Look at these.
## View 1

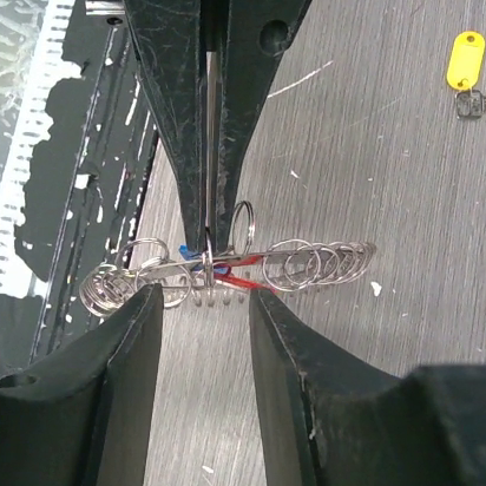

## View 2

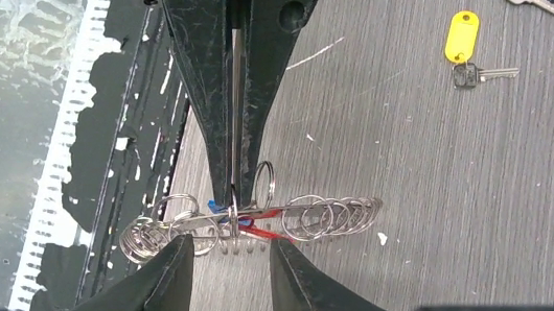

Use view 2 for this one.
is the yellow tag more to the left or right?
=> right
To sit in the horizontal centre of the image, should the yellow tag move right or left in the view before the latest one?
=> left
